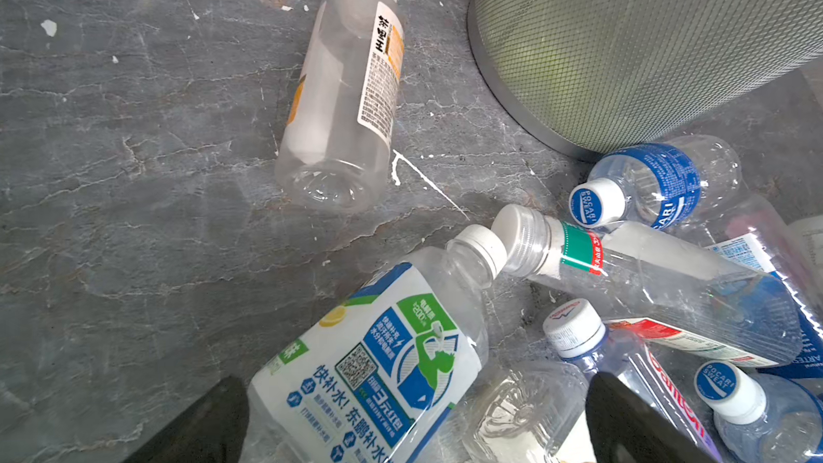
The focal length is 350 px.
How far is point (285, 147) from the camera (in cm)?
17.0
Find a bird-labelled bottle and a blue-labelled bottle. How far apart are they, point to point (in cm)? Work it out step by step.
Bird-labelled bottle: pixel (331, 168), depth: about 16.7 cm
Blue-labelled bottle: pixel (811, 456), depth: about 21.0 cm
Offset in the image plane: about 32.0 cm
Depth offset = 21.0 - 16.7 = 4.3 cm
Total distance = sqrt(offset in the image plane^2 + depth offset^2) = sqrt(32.0^2 + 4.3^2) = 32.3 cm
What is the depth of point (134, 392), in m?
0.152
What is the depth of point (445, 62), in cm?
29.3
